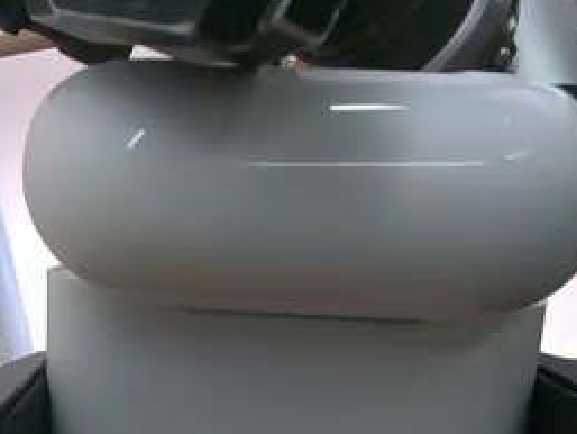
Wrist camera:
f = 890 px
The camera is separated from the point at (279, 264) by 7 centimetres.
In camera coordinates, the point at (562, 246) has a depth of 8 centimetres.
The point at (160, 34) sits 6 centimetres from the camera.
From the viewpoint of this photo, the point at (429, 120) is 8 centimetres away.
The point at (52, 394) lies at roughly 9 centimetres from the camera.
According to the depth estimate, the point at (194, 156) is 7 centimetres from the camera.
